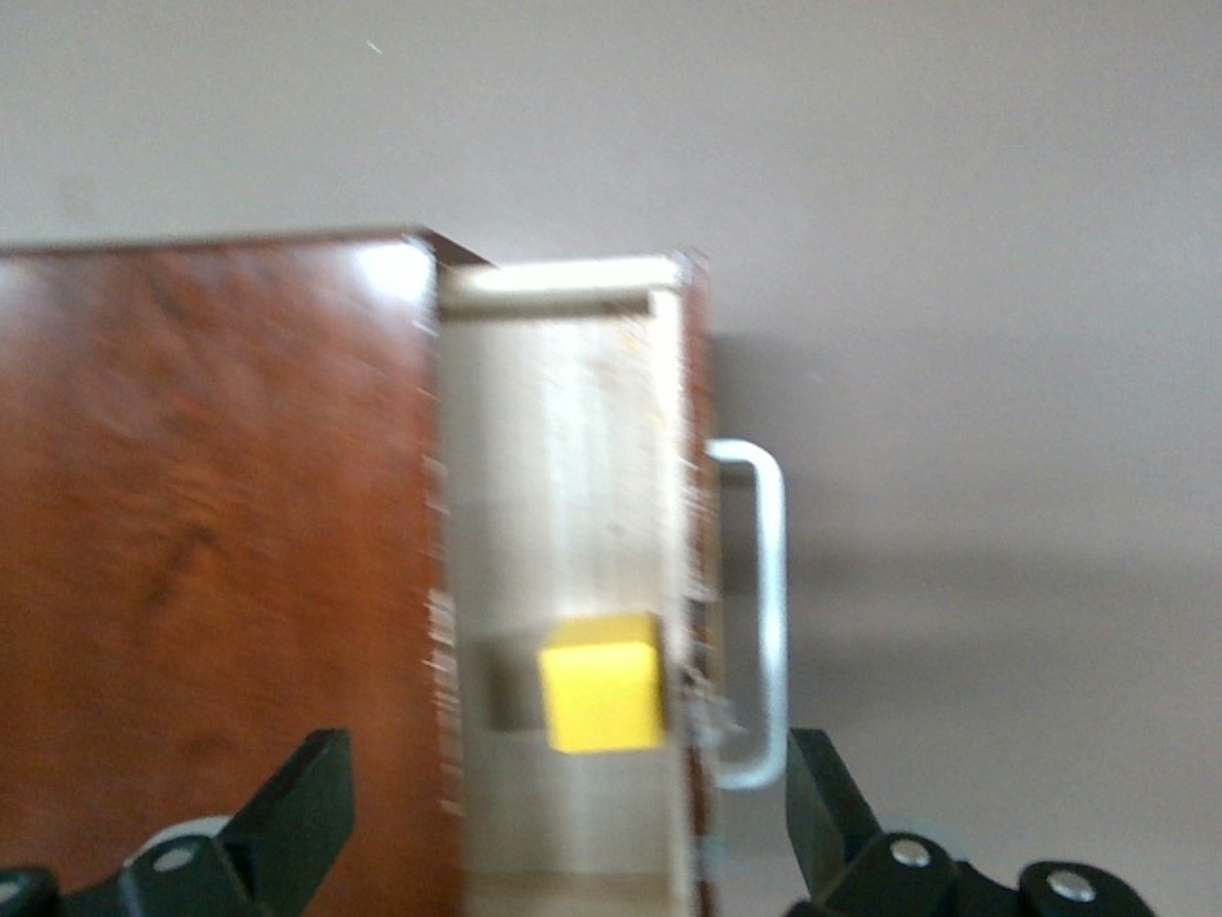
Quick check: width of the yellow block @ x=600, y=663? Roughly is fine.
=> About 53 millimetres, judging by the image.
